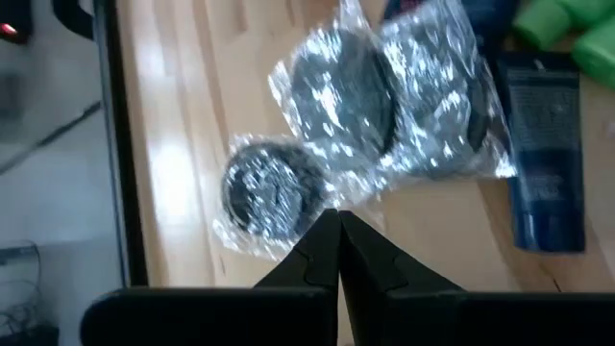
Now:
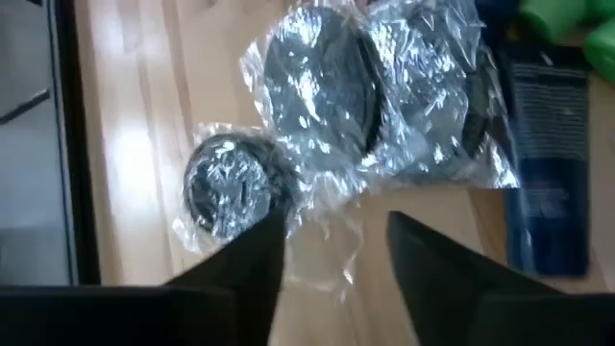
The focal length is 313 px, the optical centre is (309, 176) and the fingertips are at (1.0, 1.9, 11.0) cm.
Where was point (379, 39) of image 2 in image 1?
[391, 55]
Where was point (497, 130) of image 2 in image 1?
[496, 127]
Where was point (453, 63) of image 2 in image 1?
[455, 73]
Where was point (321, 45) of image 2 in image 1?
[341, 62]
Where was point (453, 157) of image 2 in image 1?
[460, 152]
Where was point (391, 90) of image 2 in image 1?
[404, 98]
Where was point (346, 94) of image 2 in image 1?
[364, 103]
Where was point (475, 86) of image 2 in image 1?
[475, 92]
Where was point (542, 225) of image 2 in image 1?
[541, 208]
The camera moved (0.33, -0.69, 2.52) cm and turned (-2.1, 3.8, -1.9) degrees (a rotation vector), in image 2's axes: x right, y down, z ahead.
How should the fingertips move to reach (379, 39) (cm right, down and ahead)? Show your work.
Same point in image 1: (391, 55)
Lens distortion: small
Corrected for the turn = (391, 55) rotated by (2.1, -3.8, 1.9) degrees = (374, 46)
Parallax in y = 46 - 39 = 7 px, too small to triangulate
Estimated depth ~ 15.6 cm
Right of the camera = (x - centre x) * depth / focal length = (379 - 309) * 15.6 / 313 = 3.5 cm
Down from the camera = (y - centre y) * depth / focal length = (39 - 176) * 15.6 / 313 = -6.8 cm
From the fingertips = (right, down, depth) - fingertips = (3.5, -6.8, 15.6) - (1.0, 1.9, 11.0) = (2.5, -8.7, 4.6) cm
Is that point where the fingertips would close? no
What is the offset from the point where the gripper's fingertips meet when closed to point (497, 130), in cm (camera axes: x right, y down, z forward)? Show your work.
Same point in image 1: (496, 127)
Lens distortion: small
Corrected for the turn = (496, 127) rotated by (2.1, -3.8, 1.9) degrees = (472, 123)
Parallax in x = 472 - 497 = -25 px
Pixels from centre = 472 - 309 = 163 px
Depth = (focal length * move right - pixels from centre * move ahead) / parallax = (313 * 0.33 - 163 * 2.52) / (-25) = (103.29 - 410.76) / (-25) = -307.47 / (-25) = 12.3 cm
Right of the camera = (x - centre x) * depth / focal length = (497 - 309) * 12.3 / 313 = 7.4 cm
Down from the camera = (y - centre y) * depth / focal length = (130 - 176) * 12.3 / 313 = -1.8 cm
From the fingertips = (right, down, depth) - fingertips = (7.4, -1.8, 12.3) - (1.0, 1.9, 11.0) = (6.4, -3.7, 1.3) cm
Is that point where the fingertips would close? no
